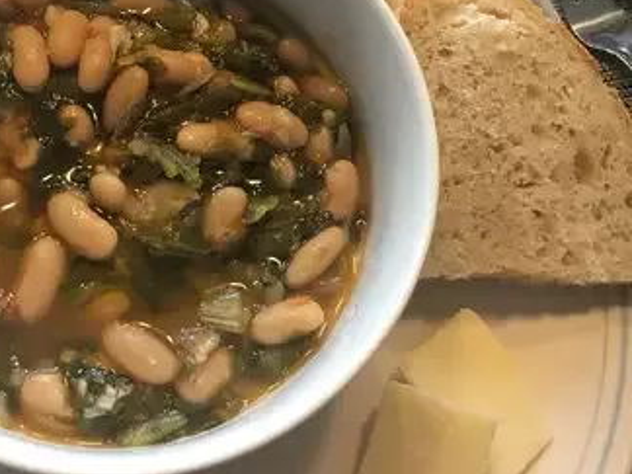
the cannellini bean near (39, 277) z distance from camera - 0.50 meters
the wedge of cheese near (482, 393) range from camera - 0.54 meters
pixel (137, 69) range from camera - 0.52 meters
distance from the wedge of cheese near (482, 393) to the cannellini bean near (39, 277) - 0.14 meters
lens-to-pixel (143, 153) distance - 0.52 meters
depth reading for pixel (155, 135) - 0.52 meters
